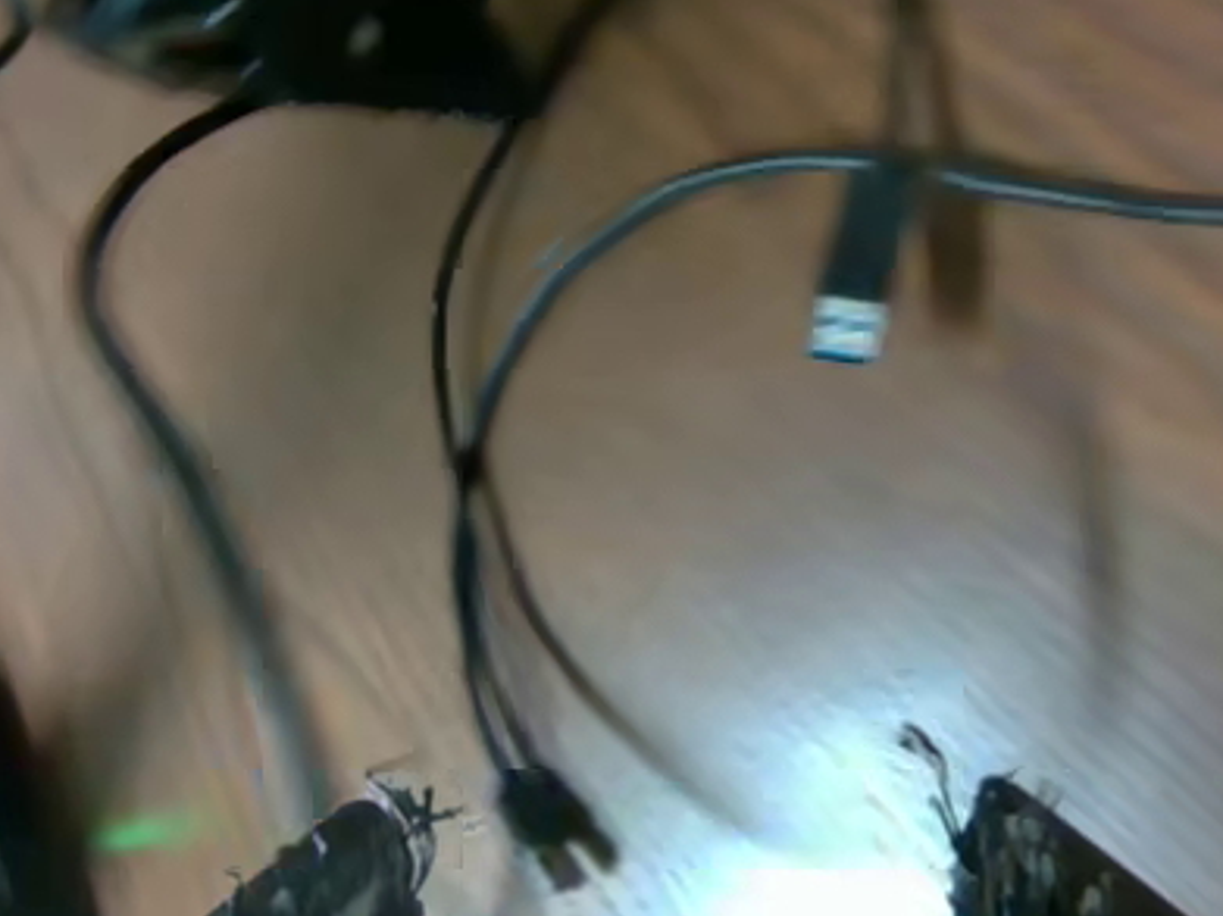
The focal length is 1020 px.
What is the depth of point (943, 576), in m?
0.206
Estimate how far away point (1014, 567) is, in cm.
19.8
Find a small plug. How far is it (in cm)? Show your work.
Position in the image: (855, 292)
Endpoints: (842, 360), (879, 163)
Size in pixels = sqrt((879 - 842)**2 + (360 - 163)**2) = 200 px
Physical size ~ 4.4 cm
Distance from the camera = focal length * physical size / size in pixels = 1020 * 4.4 / 200 = 22.4 cm
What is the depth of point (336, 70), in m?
0.220
